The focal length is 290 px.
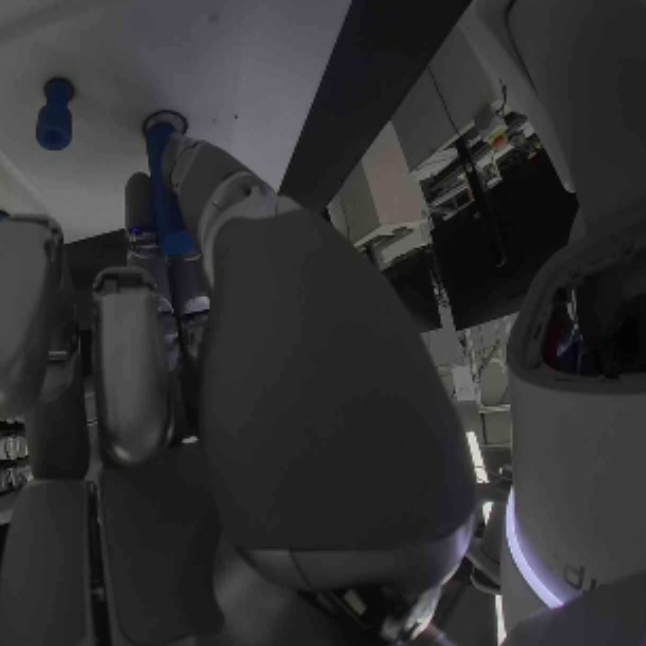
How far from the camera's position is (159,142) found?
0.09 metres

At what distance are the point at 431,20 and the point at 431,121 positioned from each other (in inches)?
35.43

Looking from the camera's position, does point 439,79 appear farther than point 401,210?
No

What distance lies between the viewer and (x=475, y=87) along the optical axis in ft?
2.27

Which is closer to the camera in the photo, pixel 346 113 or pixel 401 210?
pixel 346 113

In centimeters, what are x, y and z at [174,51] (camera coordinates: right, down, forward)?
(-4.9, -7.8, 7.2)

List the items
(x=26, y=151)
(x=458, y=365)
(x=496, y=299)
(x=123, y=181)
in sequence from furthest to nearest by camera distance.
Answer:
(x=458, y=365), (x=496, y=299), (x=123, y=181), (x=26, y=151)

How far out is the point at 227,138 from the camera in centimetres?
13.4

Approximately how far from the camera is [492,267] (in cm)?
93.4

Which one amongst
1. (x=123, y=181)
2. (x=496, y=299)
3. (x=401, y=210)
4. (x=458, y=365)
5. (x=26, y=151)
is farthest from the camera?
(x=458, y=365)

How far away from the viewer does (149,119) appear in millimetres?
93

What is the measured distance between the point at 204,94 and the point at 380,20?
87 mm

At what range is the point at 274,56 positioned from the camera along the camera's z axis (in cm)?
10.1

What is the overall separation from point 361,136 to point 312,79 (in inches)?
3.22

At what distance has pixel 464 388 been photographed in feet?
8.89

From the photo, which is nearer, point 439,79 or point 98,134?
point 98,134

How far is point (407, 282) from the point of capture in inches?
64.42

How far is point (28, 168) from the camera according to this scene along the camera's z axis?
76 mm

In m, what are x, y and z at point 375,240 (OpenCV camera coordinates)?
(0.301, -0.356, 1.562)

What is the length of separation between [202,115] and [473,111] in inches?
35.81

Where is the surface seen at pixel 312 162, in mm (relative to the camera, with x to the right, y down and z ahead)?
(-5, -99, 206)

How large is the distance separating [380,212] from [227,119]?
51.40 inches

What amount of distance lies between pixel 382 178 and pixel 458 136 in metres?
0.58
